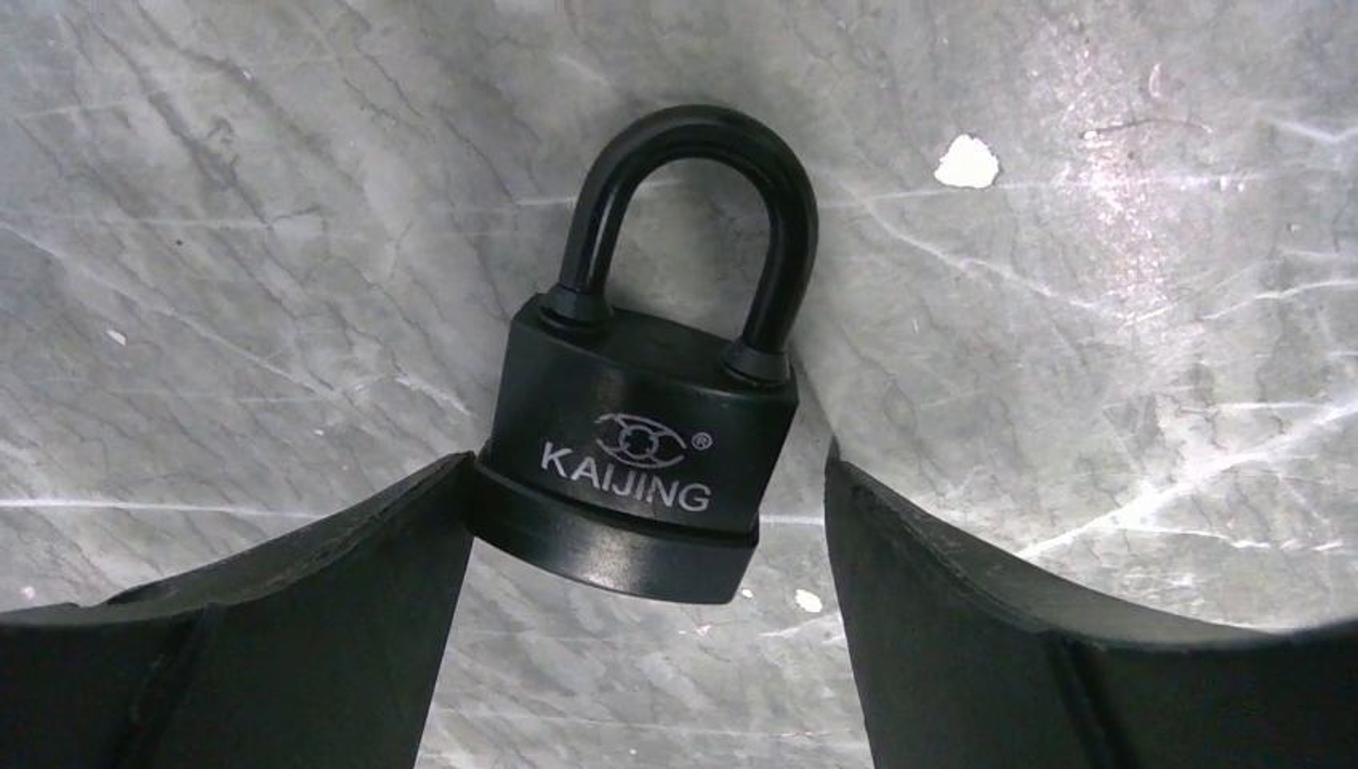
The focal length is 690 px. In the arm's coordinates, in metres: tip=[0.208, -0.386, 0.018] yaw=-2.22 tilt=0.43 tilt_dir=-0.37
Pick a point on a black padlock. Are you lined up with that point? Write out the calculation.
Black padlock: at (642, 409)
Going straight down, the gripper lands at: (649, 470)
Gap right in the picture ≈ 0.002 m
Gap up in the picture ≈ 0.027 m
Picture right, in the arm's axes = (cos(yaw), sin(yaw)) = (cos(-2.22), sin(-2.22)) = (-0.605, -0.797)
Picture up, in the arm's axes = (-sin(yaw), cos(yaw)) = (0.797, -0.605)
Move = gap right * picture right + gap up * picture up = 0.002 * (-0.605, -0.797) + 0.027 * (0.797, -0.605) = (0.020, -0.018) m
Target = tip + move = (0.208, -0.386) + (0.020, -0.018) = (0.228, -0.404) m
Length of the move = sqrt(0.020^2 + (-0.018)^2) = 0.027 m
Lined up (within 0.02 m)? 0.027 >= 0.02, so no
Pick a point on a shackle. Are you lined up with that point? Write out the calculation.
Shackle: at (705, 132)
Going straight down, the gripper lands at: (649, 470)
Gap right in the picture ≈ 0.010 m
Gap up in the picture ≈ 0.070 m
Picture right, in the arm's axes = (cos(yaw), sin(yaw)) = (cos(-2.22), sin(-2.22)) = (-0.605, -0.797)
Picture up, in the arm's axes = (-sin(yaw), cos(yaw)) = (0.797, -0.605)
Move = gap right * picture right + gap up * picture up = 0.010 * (-0.605, -0.797) + 0.070 * (0.797, -0.605) = (0.050, -0.050) m
Target = tip + move = (0.208, -0.386) + (0.050, -0.050) = (0.258, -0.436) m
Length of the move = sqrt(0.050^2 + (-0.050)^2) = 0.071 m
Lined up (within 0.02 m)? 0.071 >= 0.02, so no
